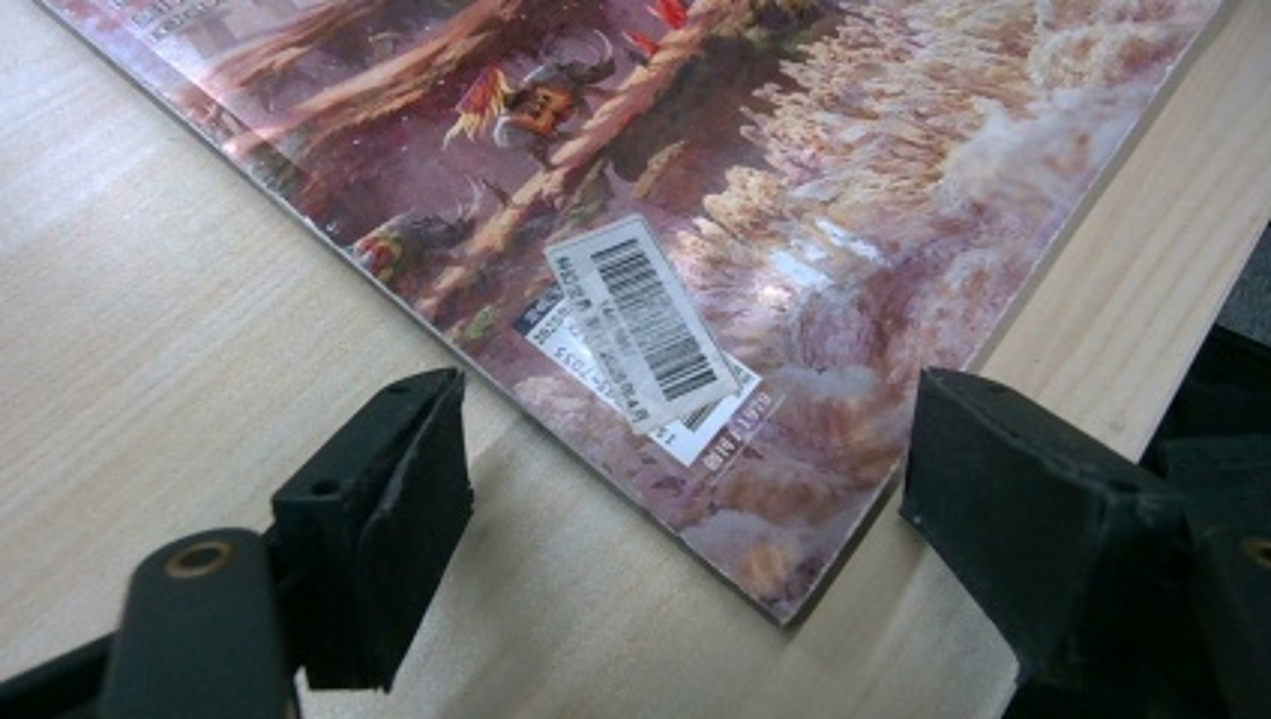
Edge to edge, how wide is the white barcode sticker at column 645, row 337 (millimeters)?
Around 19 millimeters, I'd say.

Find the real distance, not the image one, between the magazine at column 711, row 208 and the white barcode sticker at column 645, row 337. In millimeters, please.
Somewhere around 30 millimeters.

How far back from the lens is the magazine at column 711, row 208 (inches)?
Approximately 4.9 inches.

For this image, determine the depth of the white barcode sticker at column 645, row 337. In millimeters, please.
114 millimeters from the camera.

